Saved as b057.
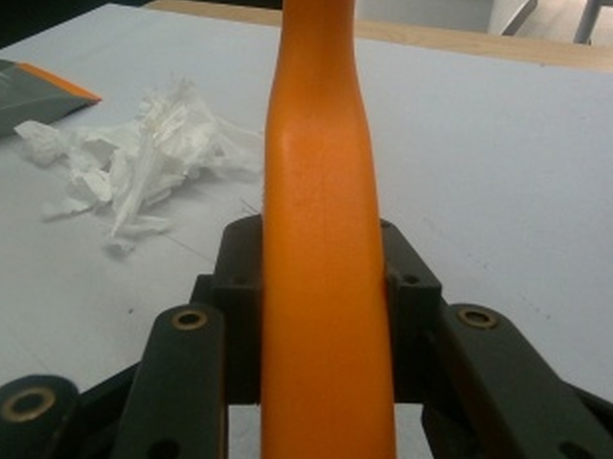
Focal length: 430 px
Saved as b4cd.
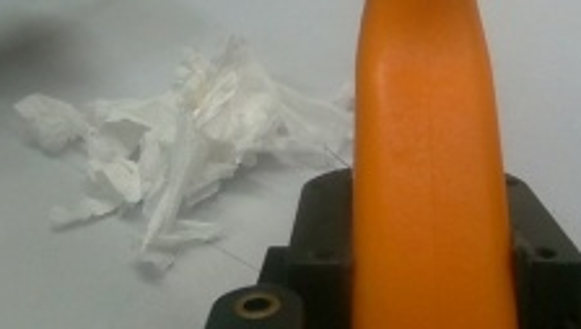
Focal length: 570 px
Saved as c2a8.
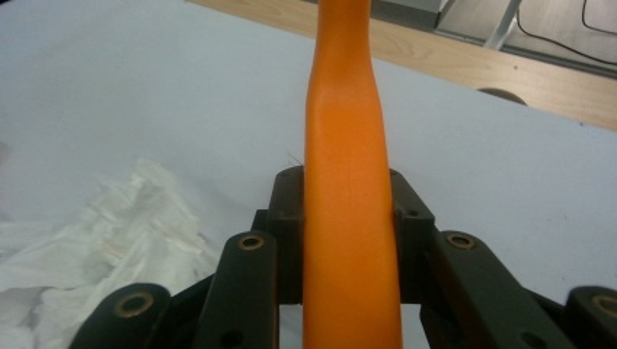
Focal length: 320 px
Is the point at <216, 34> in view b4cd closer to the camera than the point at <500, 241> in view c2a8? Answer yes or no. No
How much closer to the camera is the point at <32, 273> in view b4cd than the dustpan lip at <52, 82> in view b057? 0.143 m
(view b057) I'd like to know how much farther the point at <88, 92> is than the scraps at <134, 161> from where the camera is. 0.132 m
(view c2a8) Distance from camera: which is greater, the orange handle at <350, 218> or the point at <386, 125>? The point at <386, 125>
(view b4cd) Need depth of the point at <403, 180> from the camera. 0.081 m
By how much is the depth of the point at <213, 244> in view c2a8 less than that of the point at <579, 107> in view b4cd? 0.092 m
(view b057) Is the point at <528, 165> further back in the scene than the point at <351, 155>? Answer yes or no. Yes
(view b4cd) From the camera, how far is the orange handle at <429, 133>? 0.083 m
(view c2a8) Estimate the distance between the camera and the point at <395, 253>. 0.076 m
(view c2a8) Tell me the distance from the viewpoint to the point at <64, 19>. 0.345 m
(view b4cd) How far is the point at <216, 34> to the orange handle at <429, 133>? 0.369 m
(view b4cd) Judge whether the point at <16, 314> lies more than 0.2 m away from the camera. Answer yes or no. Yes
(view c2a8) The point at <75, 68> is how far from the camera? 0.289 m
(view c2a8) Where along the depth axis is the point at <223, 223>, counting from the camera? 0.187 m
